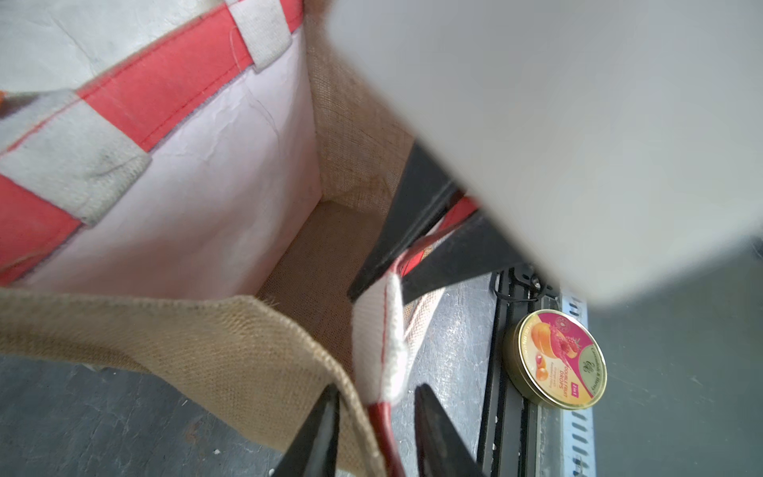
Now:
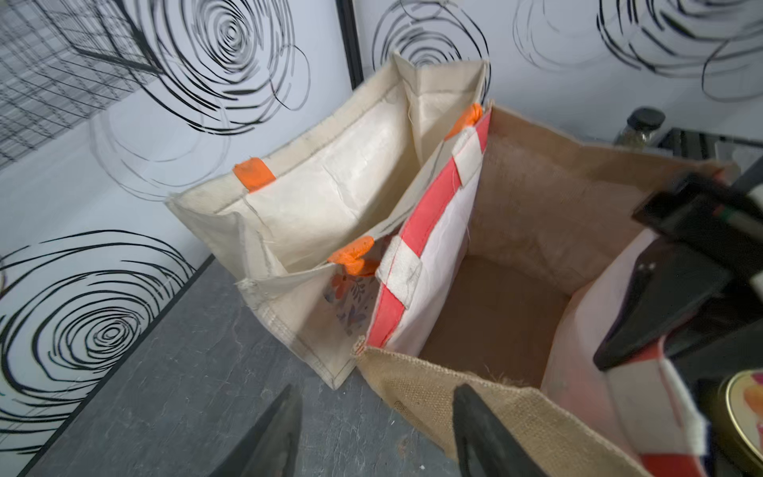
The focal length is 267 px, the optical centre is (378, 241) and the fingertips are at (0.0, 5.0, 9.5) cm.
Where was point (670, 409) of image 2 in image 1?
[381, 340]
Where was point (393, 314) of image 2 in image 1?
[32, 228]
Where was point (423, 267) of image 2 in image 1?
[156, 166]
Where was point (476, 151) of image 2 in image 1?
[276, 17]
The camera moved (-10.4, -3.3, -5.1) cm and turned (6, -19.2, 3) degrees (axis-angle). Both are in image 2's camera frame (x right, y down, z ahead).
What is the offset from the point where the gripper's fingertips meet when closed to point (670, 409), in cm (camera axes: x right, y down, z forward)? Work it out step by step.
In image 1: (381, 340)
Lens distortion: small
With the camera's turn undone = (381, 340) rotated by (-6, 19.2, -3) degrees = (484, 379)
Disparity in x = 484 − 670 = -186 px
Pixels from centre = 484 − 378 = 106 px
Depth = (focal length × move right − pixels from centre × move ahead) / disparity = (267 × (-10.4) − 106 × (-5.1)) / (-186) = (-2776.8 − (-540.6)) / (-186) = -2236.2 / (-186) = 12.0 cm
Right of the camera ≈ 13.2 cm
Down from the camera ≈ 7.1 cm
From the fingertips = (right, down, depth) − fingertips = (13.2, 7.1, 12.0) − (0.0, 5.0, 9.5) = (13.2, 2.1, 2.5) cm
Between the fingers? no
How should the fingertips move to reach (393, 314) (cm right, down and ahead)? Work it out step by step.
In image 1: (32, 228)
Lens distortion: small
With the camera's turn undone = (32, 228) rotated by (-6, 19.2, -3) degrees = (203, 267)
Disparity in x = 203 − 393 = -190 px
Pixels from centre = 203 − 378 = -175 px
Depth = (focal length × move right − pixels from centre × move ahead) / disparity = (267 × (-10.4) − (-175) × (-5.1)) / (-190) = (-2776.8 − 892.5) / (-190) = -3669.3 / (-190) = 19.3 cm
Right of the camera ≈ 1.0 cm
Down from the camera ≈ 4.9 cm
From the fingertips = (right, down, depth) − fingertips = (1.0, 4.9, 19.3) − (0.0, 5.0, 9.5) = (1.0, -0.1, 9.8) cm
Between the fingers? no
